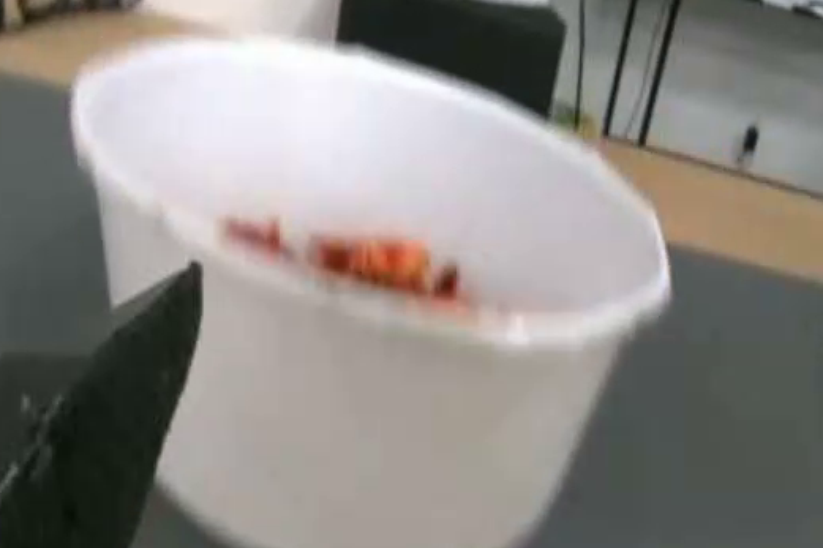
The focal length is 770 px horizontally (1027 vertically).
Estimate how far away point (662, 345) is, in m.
0.472
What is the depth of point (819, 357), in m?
0.522
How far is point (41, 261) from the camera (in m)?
0.366
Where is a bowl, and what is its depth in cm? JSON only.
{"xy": [372, 313], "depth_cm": 20.8}
